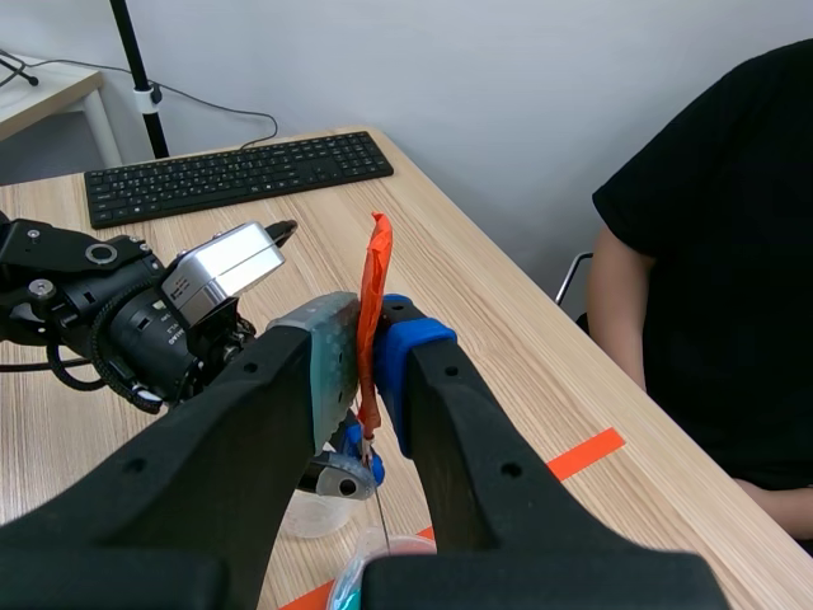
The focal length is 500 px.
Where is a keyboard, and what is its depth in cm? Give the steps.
Location: (241, 172)
Edges: (86, 201), (384, 154)
Size in pixels = √((384 - 86)² + (201 - 154)²) = 302 px
Real size ≈ 41.7 cm
Distance = focal length · real size / size in pixels = 500 · 41.7 / 302 = 69.0 cm
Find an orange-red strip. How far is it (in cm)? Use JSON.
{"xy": [372, 311], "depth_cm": 11.6}
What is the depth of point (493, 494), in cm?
6.2
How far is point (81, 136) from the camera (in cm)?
97.3
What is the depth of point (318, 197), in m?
0.71
